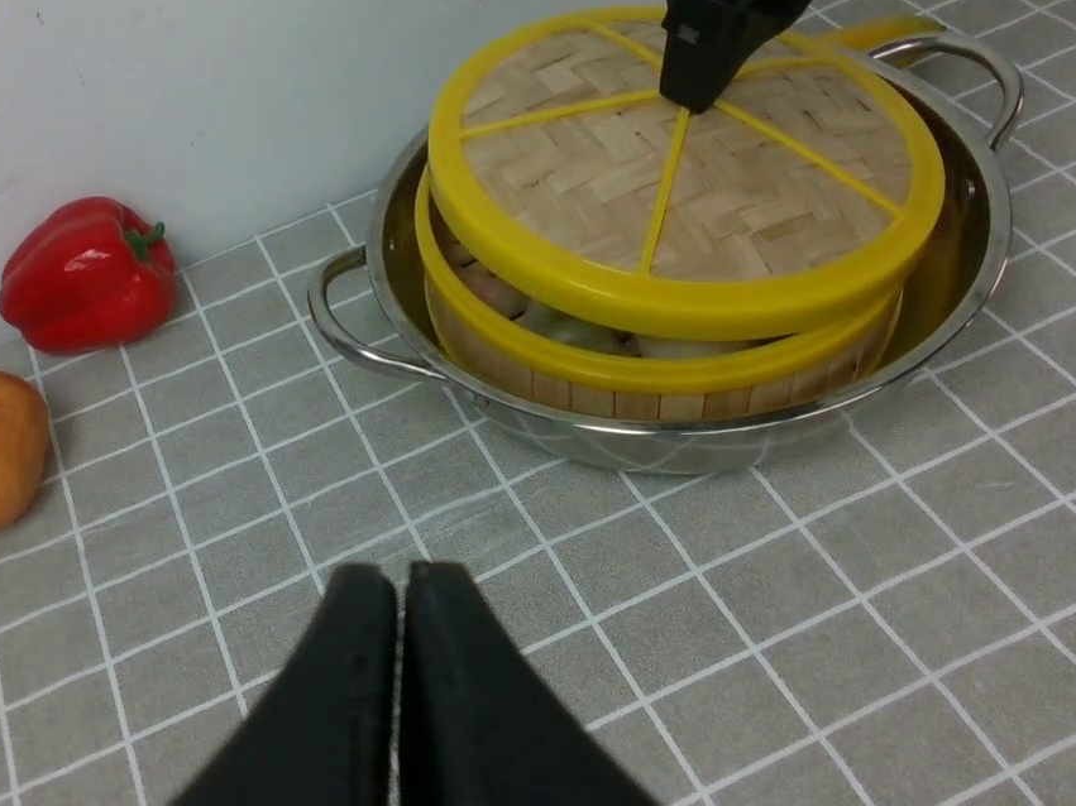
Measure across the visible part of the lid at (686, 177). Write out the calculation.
Actual span ≈ 20.8 cm
Opposite edges: (430, 132), (934, 221)
Apparent span = √((934 − 430)² + (221 − 132)²) = 512 px
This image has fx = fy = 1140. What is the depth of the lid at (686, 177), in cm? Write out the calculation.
Depth = focal length × actual span / apparent span = 1140 × 20.8 / 512 = 46.3 cm
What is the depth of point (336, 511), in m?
0.520
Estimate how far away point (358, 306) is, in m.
0.613
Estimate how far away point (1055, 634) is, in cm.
41.7
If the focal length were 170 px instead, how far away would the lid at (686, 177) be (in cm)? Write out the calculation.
Depth = focal length × actual span / apparent span = 170 × 20.8 / 512 = 6.9 cm
